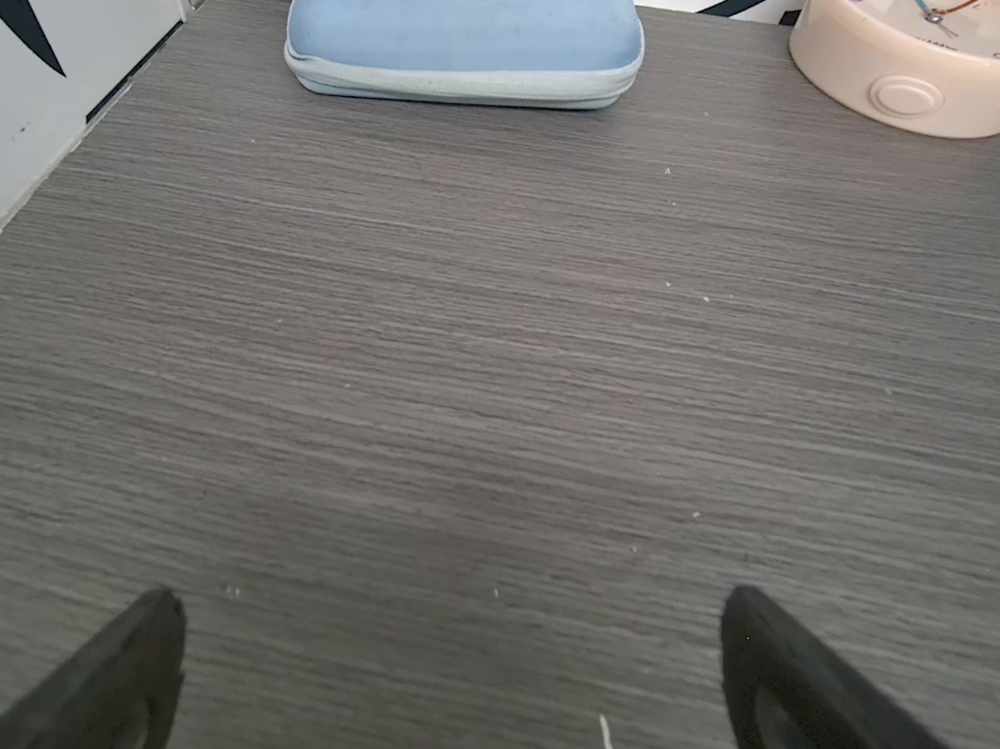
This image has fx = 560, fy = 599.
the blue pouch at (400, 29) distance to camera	276 millimeters
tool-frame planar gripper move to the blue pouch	13 millimeters to the left; 82 millimeters up
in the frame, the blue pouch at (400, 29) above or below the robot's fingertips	above
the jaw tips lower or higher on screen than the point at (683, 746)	higher
